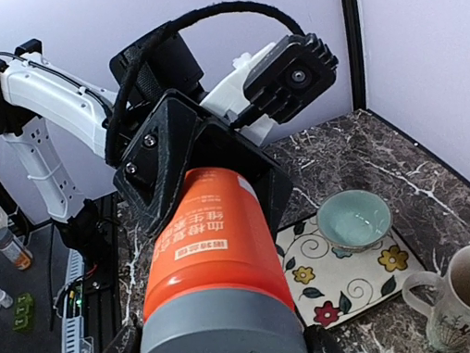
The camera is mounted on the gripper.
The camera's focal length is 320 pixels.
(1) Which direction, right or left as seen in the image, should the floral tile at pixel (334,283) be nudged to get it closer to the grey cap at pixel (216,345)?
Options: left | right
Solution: left
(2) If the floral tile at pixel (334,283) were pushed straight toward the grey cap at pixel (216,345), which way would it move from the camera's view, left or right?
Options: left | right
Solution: left
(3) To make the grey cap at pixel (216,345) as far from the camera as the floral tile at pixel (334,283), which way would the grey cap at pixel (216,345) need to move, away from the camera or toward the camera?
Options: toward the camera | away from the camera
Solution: away from the camera
